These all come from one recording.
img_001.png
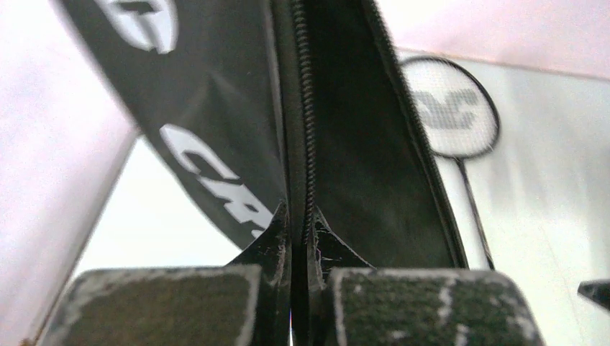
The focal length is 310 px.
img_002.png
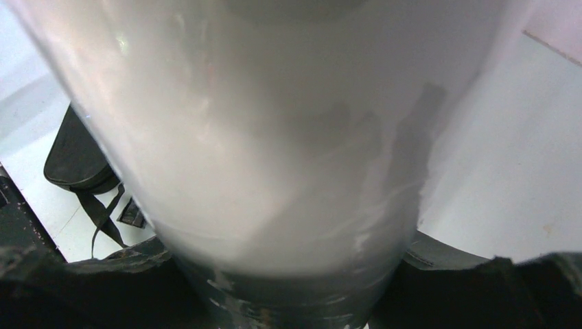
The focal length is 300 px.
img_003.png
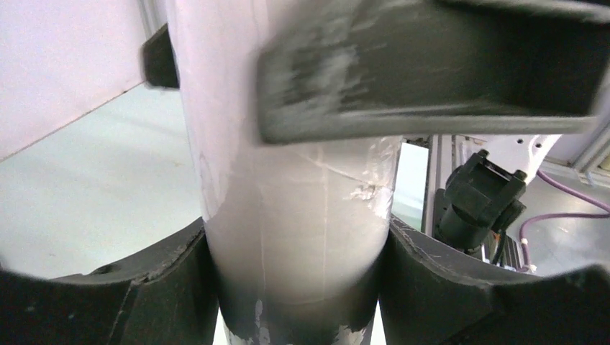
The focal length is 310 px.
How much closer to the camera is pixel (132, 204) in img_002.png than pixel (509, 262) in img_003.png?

9.9 centimetres

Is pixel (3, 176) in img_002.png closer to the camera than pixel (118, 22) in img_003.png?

yes

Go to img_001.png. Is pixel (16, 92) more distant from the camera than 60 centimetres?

no

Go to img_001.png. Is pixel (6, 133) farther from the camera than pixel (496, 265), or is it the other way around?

pixel (496, 265)

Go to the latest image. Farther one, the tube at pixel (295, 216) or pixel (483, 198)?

pixel (483, 198)

